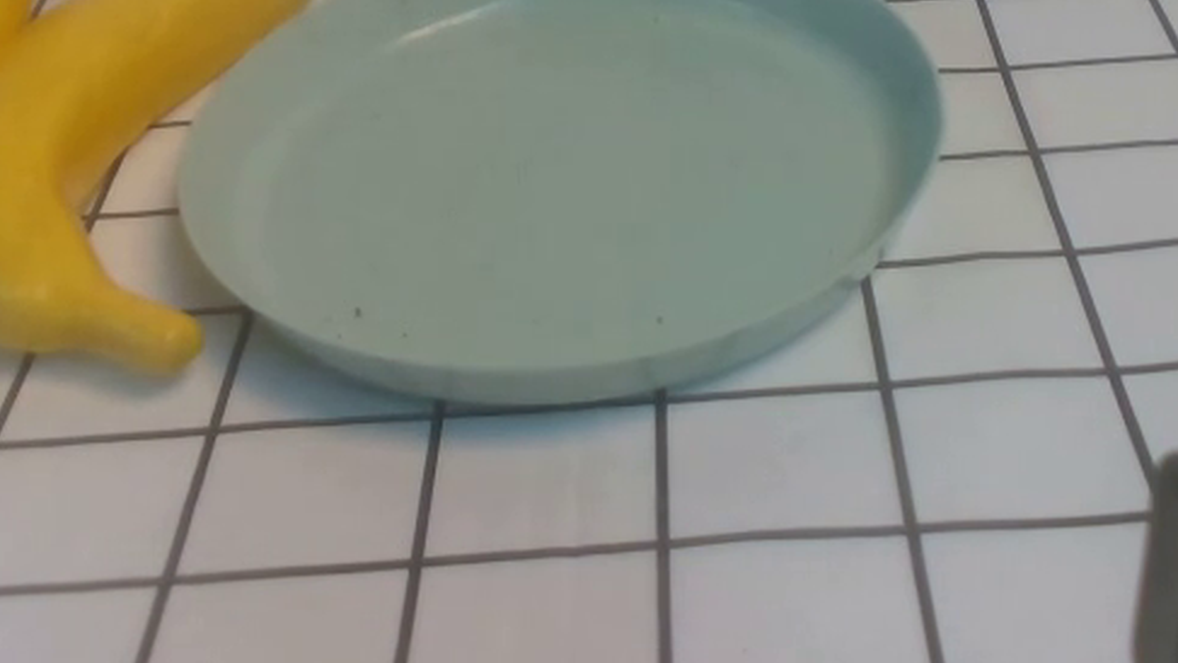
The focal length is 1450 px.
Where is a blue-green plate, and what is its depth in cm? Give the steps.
Location: (550, 153)
Opposite edges: (190, 236), (939, 100)
Span in the image = √((939 - 190)² + (236 - 100)²) = 761 px
Real span ≈ 18.3 cm
Depth = focal length · real span / span in the image = 1450 · 18.3 / 761 = 34.9 cm
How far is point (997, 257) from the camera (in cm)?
34.5
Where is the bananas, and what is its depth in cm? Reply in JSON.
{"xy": [107, 90], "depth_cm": 36.2}
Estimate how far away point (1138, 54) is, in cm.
41.0
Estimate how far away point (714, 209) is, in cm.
35.7
